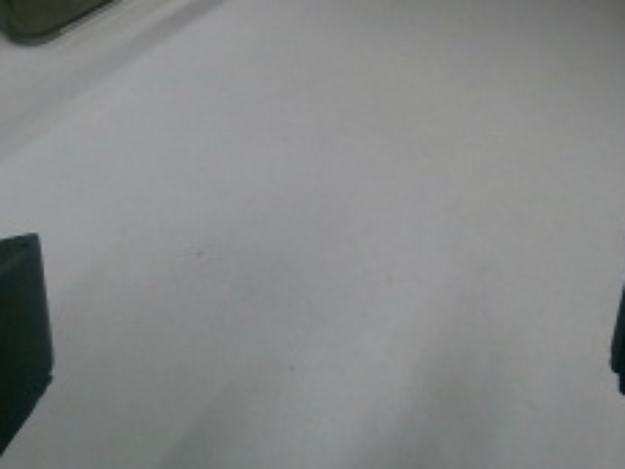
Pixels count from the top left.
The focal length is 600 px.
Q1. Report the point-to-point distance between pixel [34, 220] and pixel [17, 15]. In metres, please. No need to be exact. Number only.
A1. 0.08

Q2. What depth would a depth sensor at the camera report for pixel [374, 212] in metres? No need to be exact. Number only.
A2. 0.18

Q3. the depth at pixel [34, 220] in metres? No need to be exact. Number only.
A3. 0.16

